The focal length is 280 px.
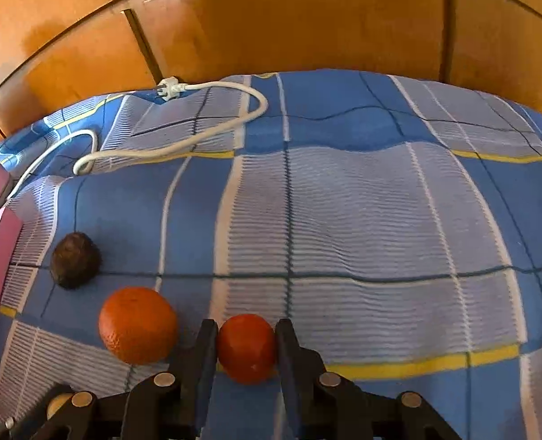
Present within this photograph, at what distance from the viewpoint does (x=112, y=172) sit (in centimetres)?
19.8

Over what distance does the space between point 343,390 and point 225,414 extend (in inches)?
2.40

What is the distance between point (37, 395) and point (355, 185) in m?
0.248

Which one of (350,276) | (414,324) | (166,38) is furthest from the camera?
(166,38)

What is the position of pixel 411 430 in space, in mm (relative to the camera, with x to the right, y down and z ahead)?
(38, 52, 48)

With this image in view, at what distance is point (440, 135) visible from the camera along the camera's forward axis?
0.645 ft

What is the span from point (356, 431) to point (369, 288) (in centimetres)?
8.4

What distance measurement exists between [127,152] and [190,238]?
10.0cm

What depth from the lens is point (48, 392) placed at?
9.6cm

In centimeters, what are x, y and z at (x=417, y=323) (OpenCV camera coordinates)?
(7.1, 4.7, 11.1)

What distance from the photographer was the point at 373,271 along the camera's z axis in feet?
0.435

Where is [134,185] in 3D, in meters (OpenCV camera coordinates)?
(-0.102, -0.029, 0.188)

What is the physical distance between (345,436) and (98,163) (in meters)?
0.269

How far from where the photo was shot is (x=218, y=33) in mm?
272

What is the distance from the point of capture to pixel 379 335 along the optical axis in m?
0.111

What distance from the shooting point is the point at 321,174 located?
0.587ft

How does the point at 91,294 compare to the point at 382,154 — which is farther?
the point at 382,154

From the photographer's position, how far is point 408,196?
0.158 meters

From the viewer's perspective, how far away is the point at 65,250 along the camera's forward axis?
14.5 cm

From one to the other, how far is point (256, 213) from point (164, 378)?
0.111 metres

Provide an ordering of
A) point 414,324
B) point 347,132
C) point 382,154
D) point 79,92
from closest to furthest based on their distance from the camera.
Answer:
1. point 414,324
2. point 382,154
3. point 347,132
4. point 79,92

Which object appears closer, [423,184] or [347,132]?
[423,184]
